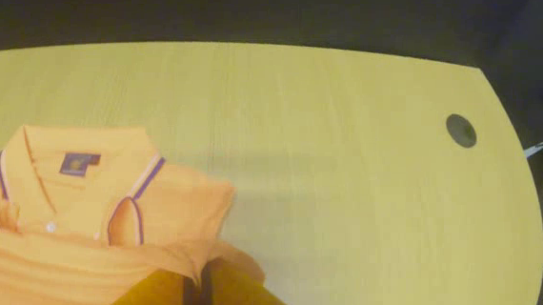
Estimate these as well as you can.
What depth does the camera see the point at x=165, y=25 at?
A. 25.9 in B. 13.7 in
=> B
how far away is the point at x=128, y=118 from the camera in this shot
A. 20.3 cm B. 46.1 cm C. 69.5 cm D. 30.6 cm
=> D
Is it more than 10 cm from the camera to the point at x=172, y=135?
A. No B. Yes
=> B
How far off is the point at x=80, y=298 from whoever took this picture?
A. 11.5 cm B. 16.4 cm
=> B
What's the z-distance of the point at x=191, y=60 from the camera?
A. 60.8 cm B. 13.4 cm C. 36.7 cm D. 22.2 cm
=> C
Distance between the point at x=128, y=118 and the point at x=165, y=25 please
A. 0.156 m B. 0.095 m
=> A
